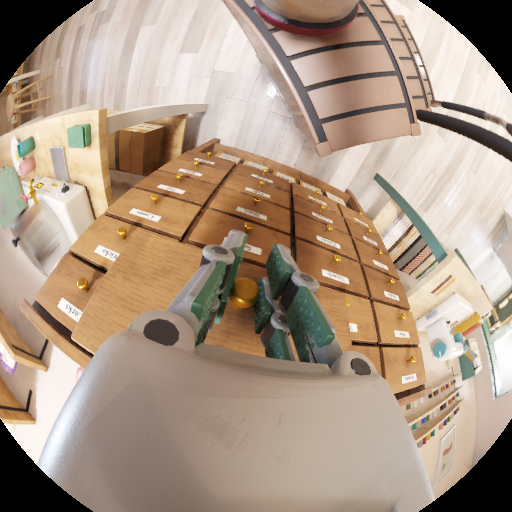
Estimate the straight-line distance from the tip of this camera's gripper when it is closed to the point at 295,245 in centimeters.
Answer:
37.5

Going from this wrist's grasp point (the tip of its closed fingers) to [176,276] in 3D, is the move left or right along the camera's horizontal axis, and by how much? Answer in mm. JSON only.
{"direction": "left", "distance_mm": 63}

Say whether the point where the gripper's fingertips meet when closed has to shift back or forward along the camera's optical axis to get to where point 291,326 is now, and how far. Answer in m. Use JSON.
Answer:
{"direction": "back", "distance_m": 0.047}

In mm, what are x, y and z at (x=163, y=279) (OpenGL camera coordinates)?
(-77, -20, -138)

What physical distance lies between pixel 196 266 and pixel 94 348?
11.3 cm

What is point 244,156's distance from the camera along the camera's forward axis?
1.006 metres

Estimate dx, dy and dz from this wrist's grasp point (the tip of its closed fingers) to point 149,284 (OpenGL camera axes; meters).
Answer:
(-0.083, -0.008, -0.003)

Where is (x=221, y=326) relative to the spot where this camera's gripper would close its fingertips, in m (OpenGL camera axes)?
(-0.022, -0.038, -0.002)

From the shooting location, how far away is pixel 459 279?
0.448 metres

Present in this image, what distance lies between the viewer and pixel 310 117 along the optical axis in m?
0.271

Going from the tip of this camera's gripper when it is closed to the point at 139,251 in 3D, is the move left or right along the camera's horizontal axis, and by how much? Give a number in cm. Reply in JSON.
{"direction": "left", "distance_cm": 10.4}

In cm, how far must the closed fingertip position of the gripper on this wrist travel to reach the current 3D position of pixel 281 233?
38.2

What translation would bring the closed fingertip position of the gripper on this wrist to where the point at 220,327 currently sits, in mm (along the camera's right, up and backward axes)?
(-23, -39, -1)

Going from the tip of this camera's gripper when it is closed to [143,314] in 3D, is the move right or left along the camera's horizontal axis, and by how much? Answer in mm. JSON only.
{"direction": "left", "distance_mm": 23}

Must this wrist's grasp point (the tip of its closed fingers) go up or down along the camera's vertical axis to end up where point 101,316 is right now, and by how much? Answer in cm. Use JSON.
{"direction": "down", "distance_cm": 3.0}

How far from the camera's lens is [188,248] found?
168 mm

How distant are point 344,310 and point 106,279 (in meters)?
0.234

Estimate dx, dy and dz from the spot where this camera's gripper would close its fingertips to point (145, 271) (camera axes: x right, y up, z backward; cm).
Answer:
(-9.0, 0.2, -0.9)

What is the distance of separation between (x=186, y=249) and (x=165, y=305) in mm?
60

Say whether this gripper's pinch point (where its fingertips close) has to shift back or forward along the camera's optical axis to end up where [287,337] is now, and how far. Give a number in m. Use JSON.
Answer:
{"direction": "back", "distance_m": 0.037}
